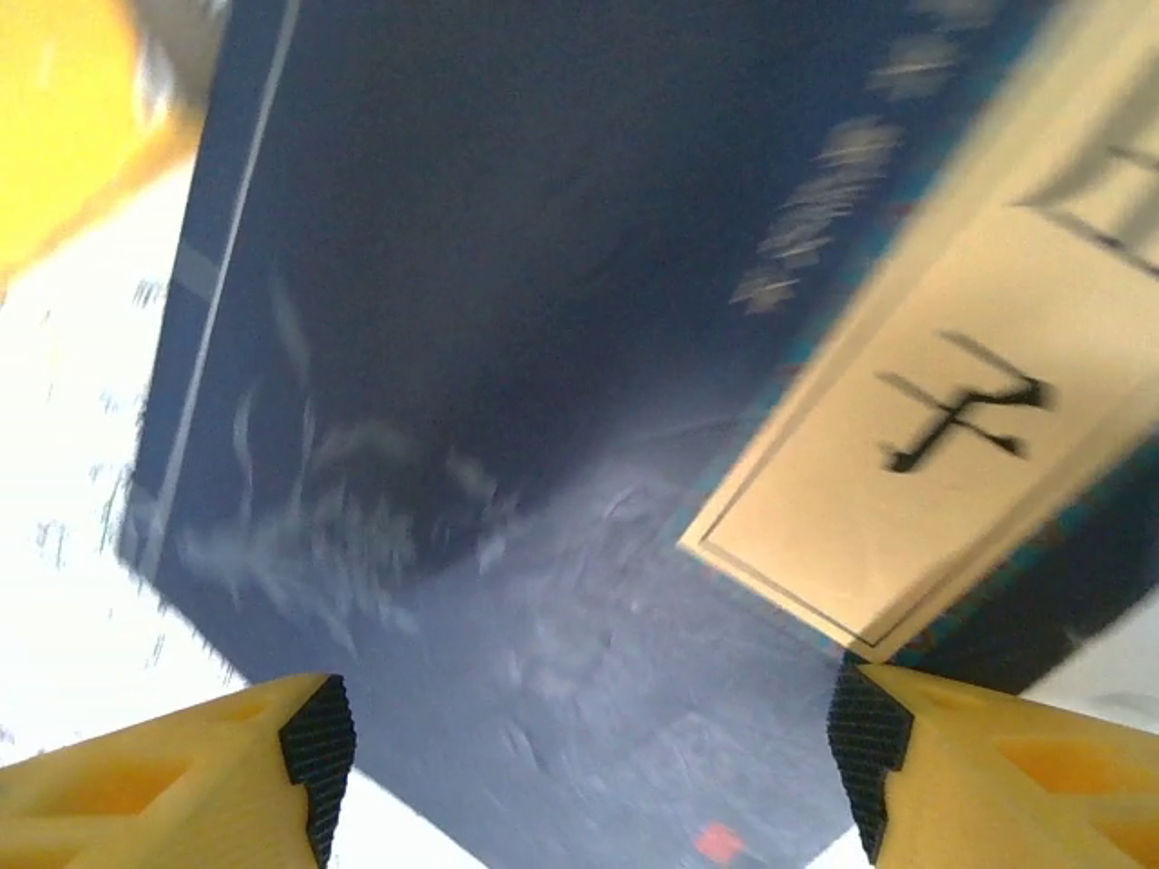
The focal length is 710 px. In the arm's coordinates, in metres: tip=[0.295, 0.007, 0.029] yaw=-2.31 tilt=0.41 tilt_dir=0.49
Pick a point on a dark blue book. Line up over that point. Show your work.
Dark blue book: at (544, 362)
Where the gripper would land: (632, 637)
Error right in the picture ~ -0.012 m
Error up in the picture ~ 0.042 m
Picture right, in the arm's axes = (cos(yaw), sin(yaw)) = (cos(-2.31), sin(-2.31)) = (-0.674, -0.739)
Picture up, in the arm's axes = (-sin(yaw), cos(yaw)) = (0.739, -0.674)
Move = error right * picture right + error up * picture up = -0.012 * (-0.674, -0.739) + 0.042 * (0.739, -0.674) = (0.039, -0.019) m
Target = tip + move = (0.295, 0.007) + (0.039, -0.019) = (0.334, -0.012) m
Distance to move = sqrt(0.039**2 + (-0.019)**2) = 0.043 m
Lined up before the move (within 0.02 m)? 0.043 >= 0.02, so no
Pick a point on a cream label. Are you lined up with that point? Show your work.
Cream label: at (980, 362)
Where the gripper would land: (632, 637)
Error right in the picture ~ 0.042 m
Error up in the picture ~ 0.045 m
Picture right, in the arm's axes = (cos(yaw), sin(yaw)) = (cos(-2.31), sin(-2.31)) = (-0.674, -0.739)
Picture up, in the arm's axes = (-sin(yaw), cos(yaw)) = (0.739, -0.674)
Move = error right * picture right + error up * picture up = 0.042 * (-0.674, -0.739) + 0.045 * (0.739, -0.674) = (0.005, -0.061) m
Target = tip + move = (0.295, 0.007) + (0.005, -0.061) = (0.300, -0.054) m
Distance to move = sqrt(0.005**2 + (-0.061)**2) = 0.061 m
Lined up (within 0.02 m)? 0.061 >= 0.02, so no
